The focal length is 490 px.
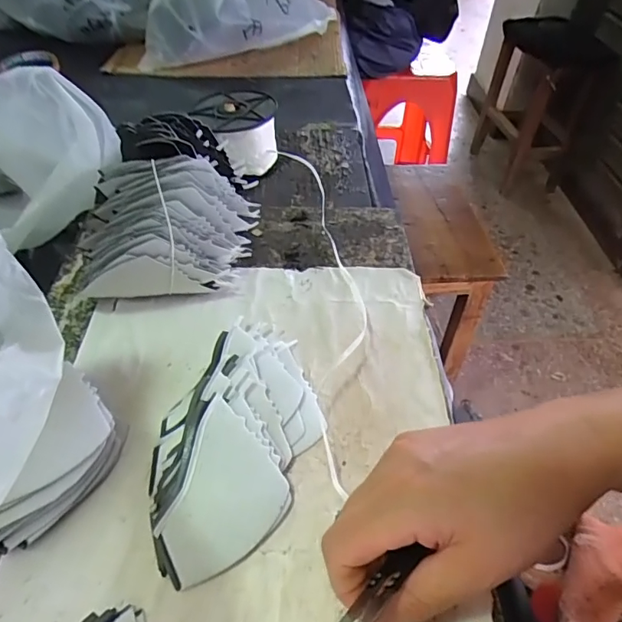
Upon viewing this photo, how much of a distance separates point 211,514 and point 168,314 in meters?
0.165

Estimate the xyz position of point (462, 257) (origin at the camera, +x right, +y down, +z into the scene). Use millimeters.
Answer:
(250, -88, 816)

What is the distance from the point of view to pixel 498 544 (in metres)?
0.207

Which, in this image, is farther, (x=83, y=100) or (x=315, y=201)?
(x=315, y=201)

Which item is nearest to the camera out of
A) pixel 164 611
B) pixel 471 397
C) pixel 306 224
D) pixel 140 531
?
pixel 164 611

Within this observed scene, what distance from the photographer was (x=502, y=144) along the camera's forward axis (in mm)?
2107

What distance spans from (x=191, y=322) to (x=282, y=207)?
0.168m

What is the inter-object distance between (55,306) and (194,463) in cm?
19.7

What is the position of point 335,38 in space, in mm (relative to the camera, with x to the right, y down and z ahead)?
(41, -468, 849)

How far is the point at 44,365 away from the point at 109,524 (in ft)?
0.323

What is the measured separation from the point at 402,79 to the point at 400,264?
1174 mm

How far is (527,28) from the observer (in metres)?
1.684

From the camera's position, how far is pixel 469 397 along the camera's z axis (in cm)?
123.1

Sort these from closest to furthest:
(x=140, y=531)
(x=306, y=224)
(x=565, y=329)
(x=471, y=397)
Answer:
(x=140, y=531) < (x=306, y=224) < (x=471, y=397) < (x=565, y=329)

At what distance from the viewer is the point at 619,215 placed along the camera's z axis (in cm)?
157.8

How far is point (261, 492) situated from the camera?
275mm

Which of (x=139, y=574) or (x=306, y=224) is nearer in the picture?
(x=139, y=574)

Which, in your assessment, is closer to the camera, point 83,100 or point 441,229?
point 83,100

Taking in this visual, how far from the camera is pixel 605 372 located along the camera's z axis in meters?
1.295

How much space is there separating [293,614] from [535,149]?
1.906m

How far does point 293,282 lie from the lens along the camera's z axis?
0.409 metres

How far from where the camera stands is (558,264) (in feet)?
5.317

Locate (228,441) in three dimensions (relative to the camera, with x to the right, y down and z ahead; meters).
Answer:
(-0.047, 0.074, 0.282)
